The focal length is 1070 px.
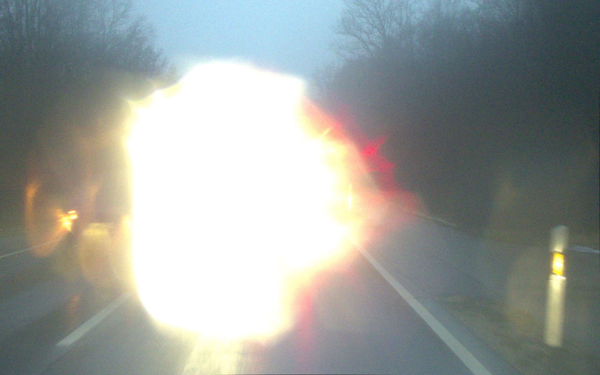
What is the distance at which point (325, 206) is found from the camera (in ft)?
80.1

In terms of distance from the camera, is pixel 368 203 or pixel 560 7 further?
pixel 368 203

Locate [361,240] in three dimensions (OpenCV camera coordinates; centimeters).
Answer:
(139, 125, 2367)

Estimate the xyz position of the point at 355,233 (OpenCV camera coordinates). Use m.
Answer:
(1.30, 1.13, 24.38)

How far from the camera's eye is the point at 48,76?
156 ft

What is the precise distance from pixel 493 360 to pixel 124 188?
13918 millimetres

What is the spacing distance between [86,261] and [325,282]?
5518mm

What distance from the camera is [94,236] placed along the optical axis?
22.0 meters

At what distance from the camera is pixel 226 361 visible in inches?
343

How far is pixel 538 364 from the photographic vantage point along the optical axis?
9002 mm

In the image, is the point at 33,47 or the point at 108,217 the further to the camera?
the point at 33,47

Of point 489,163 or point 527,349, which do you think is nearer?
point 527,349

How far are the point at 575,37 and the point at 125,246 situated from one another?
19.6 metres

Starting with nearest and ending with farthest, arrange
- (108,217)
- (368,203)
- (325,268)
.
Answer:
1. (108,217)
2. (325,268)
3. (368,203)

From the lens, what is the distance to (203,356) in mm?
8854

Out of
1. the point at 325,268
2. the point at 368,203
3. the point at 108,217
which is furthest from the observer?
the point at 368,203

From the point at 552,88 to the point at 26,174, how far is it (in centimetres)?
2059

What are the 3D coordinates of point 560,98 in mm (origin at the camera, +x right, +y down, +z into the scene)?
(9312, -3001, 38058)

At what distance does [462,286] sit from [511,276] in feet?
17.2

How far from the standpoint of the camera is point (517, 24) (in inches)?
1354

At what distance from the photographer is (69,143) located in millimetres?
50753

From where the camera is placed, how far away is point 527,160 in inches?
375

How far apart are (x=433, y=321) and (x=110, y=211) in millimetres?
12298
